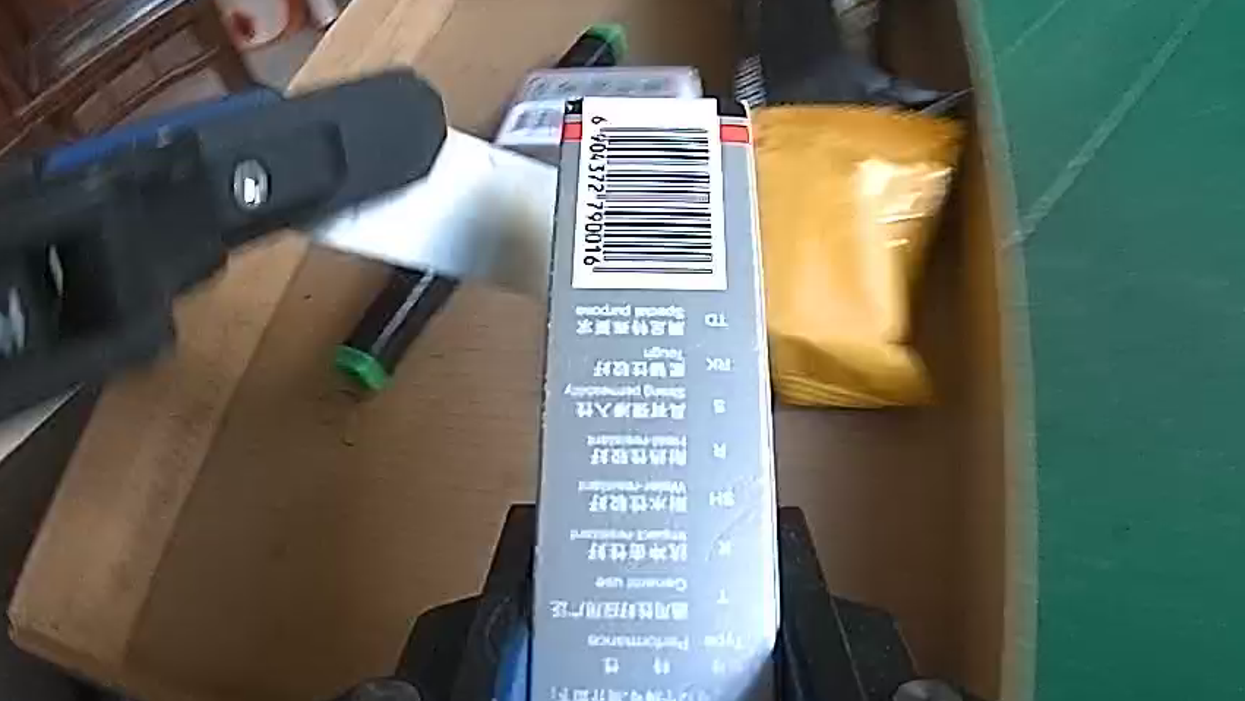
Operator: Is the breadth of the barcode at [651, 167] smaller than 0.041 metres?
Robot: yes
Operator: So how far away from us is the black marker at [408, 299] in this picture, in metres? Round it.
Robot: That's 0.23 metres.
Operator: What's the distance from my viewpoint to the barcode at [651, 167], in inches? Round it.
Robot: That's 5 inches.
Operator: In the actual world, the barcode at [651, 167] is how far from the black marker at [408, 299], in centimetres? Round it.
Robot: It comes to 12 centimetres.
